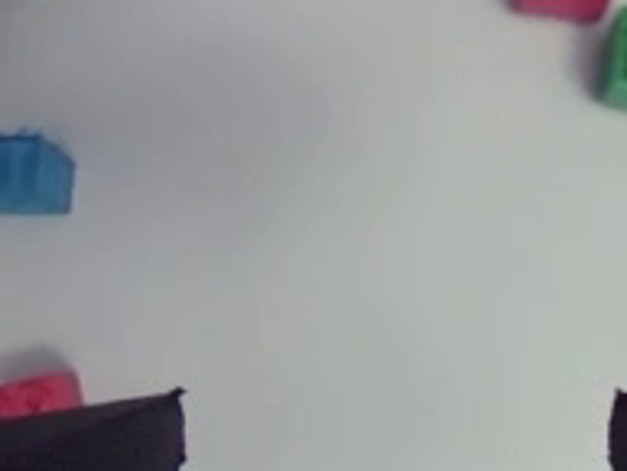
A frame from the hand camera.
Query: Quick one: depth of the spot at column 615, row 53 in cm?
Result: about 22.8cm
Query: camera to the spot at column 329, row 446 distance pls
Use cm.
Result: about 23.3cm
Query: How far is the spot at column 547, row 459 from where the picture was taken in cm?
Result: about 22.5cm
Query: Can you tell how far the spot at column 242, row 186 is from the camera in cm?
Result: about 25.3cm
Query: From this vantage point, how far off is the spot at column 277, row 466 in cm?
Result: about 23.3cm
